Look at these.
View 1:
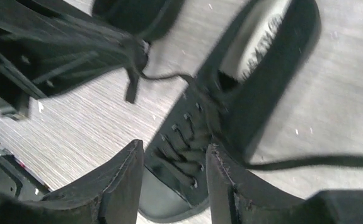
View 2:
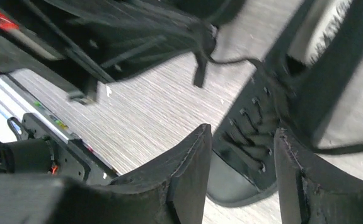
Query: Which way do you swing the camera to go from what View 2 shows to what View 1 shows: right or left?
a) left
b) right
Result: b
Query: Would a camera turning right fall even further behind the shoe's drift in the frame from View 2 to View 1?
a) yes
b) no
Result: a
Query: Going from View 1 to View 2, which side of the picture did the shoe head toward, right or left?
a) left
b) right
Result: b
